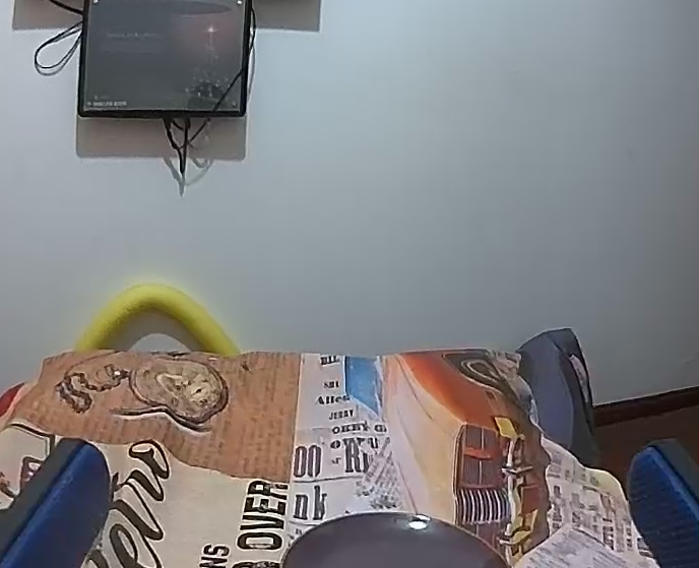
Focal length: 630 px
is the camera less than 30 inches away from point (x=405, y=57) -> No
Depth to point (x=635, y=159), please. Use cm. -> 180.1 centimetres
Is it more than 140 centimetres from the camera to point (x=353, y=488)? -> No
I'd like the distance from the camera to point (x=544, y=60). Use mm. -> 1640 millimetres
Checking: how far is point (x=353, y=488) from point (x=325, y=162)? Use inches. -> 41.1 inches
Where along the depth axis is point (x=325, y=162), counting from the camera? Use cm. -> 155.0 centimetres
